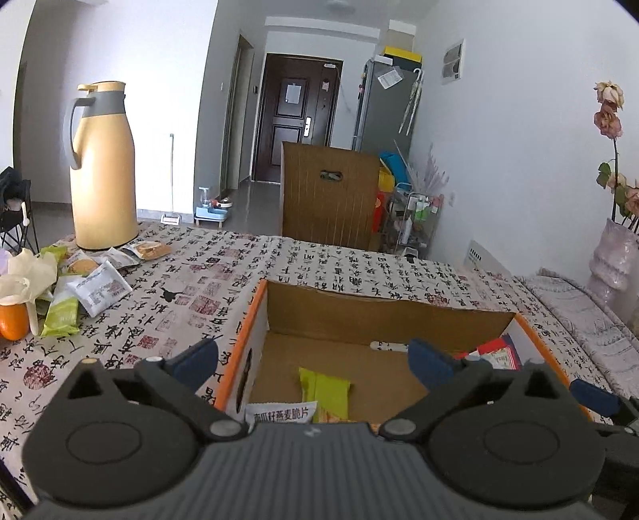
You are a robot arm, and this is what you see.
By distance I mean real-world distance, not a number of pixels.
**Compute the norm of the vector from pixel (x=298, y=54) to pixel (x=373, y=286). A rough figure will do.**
Around 454 cm.

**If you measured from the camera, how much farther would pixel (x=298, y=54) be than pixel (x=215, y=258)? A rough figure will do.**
Around 316 cm.

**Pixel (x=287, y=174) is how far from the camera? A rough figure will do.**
Around 103 cm.

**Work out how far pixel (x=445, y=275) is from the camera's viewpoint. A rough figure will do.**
Around 57 cm.

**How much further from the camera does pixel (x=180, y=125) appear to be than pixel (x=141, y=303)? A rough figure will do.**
Around 189 cm.

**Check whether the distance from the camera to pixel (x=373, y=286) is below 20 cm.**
No.

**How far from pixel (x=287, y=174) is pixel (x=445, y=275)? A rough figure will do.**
Around 68 cm.

